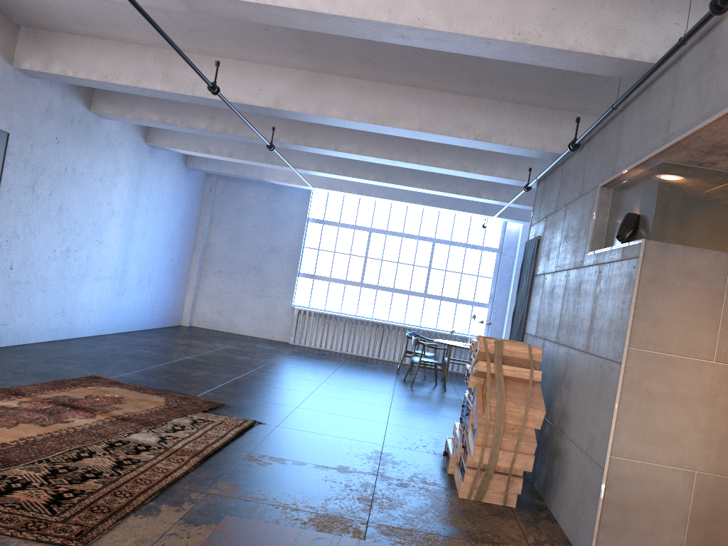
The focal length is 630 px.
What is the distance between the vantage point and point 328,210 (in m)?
15.0

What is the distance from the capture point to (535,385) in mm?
5257

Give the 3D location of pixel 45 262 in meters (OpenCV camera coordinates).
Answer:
(-4.89, -0.34, 8.92)

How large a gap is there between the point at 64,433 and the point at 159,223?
27.0 ft

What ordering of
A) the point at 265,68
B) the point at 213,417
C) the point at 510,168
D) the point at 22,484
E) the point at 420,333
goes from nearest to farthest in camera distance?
the point at 22,484 → the point at 213,417 → the point at 265,68 → the point at 510,168 → the point at 420,333

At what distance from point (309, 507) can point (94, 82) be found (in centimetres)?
605

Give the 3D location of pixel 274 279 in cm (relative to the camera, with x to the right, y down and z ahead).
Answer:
(-275, -18, 1485)

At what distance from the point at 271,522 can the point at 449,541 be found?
116 centimetres

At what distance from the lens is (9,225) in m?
8.01

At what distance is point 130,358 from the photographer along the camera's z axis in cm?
900

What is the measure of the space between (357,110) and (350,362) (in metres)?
6.67

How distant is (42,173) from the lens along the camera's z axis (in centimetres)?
850

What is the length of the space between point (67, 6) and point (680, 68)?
20.1 ft

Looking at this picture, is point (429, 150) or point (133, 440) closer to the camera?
point (133, 440)

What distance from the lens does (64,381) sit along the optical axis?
6.66 meters

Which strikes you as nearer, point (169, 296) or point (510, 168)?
point (510, 168)

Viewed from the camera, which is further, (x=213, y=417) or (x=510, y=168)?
(x=510, y=168)

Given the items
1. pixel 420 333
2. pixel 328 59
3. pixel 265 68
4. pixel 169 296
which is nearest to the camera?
pixel 328 59

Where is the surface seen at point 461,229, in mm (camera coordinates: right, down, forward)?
(1672, -1356, 14845)

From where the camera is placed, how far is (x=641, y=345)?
402 centimetres

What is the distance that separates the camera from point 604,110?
7101mm

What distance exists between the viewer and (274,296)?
48.7 ft

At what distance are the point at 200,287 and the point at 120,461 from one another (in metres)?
10.8
